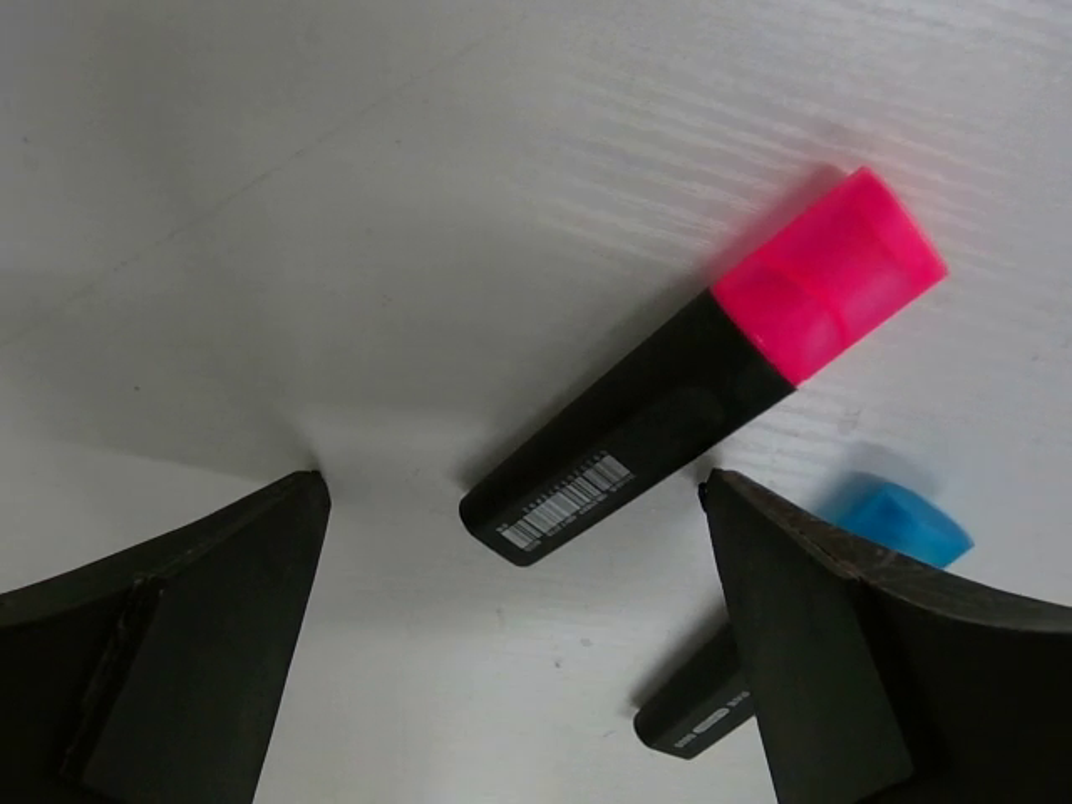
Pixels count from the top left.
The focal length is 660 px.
the pink-black marker overall length:
10.2 cm
true width of the pink-black marker:
2.5 cm
